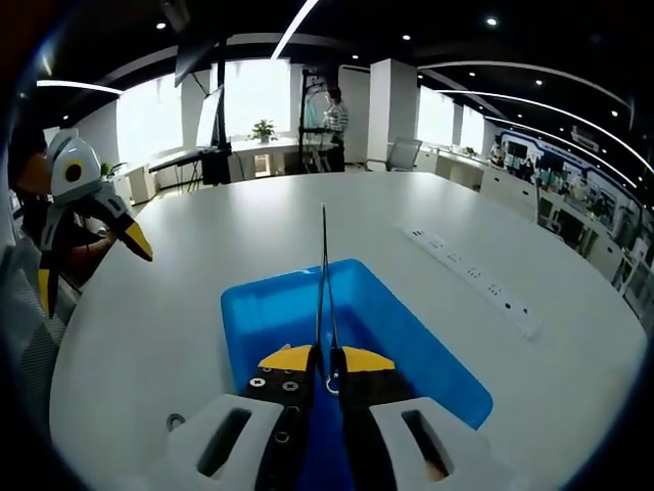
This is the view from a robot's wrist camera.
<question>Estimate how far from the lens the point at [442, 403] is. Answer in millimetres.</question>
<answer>103 millimeters</answer>
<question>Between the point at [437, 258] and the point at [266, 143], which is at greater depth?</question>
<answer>the point at [266, 143]</answer>
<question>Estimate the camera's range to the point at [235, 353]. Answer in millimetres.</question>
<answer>110 millimeters</answer>
